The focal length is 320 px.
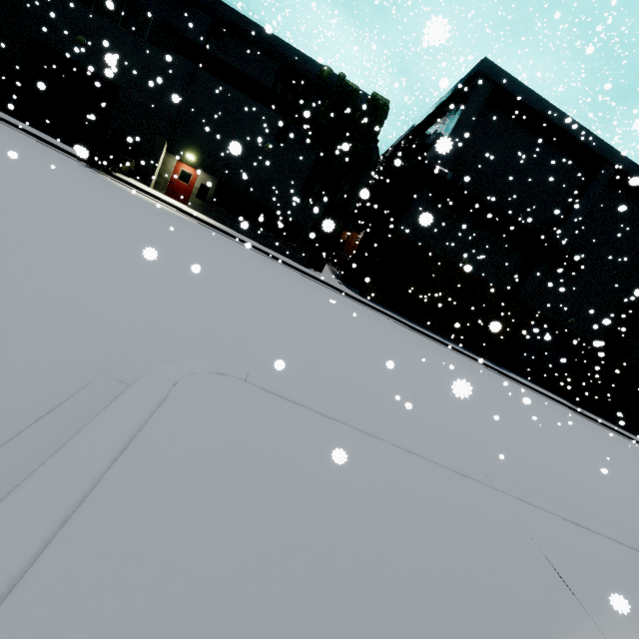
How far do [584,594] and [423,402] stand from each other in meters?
4.67

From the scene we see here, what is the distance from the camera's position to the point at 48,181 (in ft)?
33.8

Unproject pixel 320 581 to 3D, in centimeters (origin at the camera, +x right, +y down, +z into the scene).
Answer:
(1, 191, 233)

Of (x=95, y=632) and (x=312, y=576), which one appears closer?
(x=95, y=632)

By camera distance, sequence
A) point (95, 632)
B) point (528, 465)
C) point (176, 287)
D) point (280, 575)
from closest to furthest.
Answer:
point (95, 632) → point (280, 575) → point (176, 287) → point (528, 465)

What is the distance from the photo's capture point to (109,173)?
17.5m

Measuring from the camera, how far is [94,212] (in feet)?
31.5

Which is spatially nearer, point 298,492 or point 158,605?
point 158,605

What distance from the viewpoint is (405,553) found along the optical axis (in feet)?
9.73

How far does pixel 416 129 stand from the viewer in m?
29.6

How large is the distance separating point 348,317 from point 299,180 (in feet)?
36.2

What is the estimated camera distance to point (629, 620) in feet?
12.1

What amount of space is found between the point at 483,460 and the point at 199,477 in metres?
6.18

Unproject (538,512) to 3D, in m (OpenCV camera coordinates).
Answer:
(3.47, 3.06, 5.06)

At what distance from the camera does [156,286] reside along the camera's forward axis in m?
6.68

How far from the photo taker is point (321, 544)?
261 centimetres

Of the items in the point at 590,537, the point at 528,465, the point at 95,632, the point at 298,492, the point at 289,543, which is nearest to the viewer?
the point at 95,632

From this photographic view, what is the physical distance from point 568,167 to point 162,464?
28272 mm

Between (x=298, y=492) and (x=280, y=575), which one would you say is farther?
(x=298, y=492)

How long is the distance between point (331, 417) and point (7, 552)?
344 centimetres

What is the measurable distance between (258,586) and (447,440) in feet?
18.4

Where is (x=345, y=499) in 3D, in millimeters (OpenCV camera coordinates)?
(266, 1814, 3217)

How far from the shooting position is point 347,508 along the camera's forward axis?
123 inches
